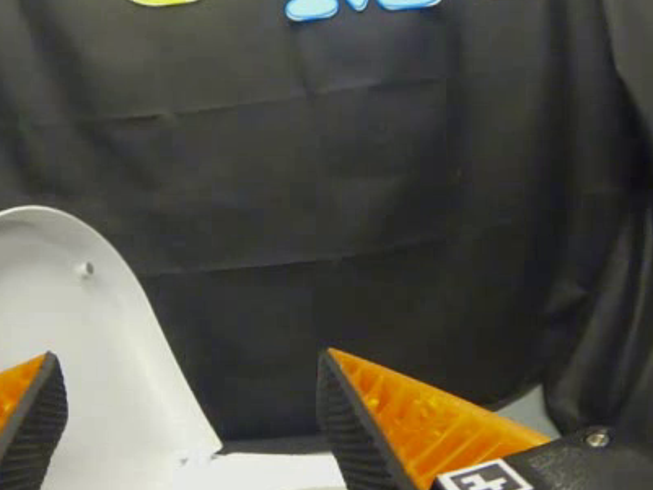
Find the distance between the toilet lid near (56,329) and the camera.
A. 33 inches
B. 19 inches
B
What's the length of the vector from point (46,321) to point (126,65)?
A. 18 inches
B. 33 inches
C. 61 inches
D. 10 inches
B
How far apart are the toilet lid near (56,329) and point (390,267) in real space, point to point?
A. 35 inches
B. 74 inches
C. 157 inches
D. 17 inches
A
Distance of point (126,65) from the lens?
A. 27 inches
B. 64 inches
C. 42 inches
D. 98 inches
C
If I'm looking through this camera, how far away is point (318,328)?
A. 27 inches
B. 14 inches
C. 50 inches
C
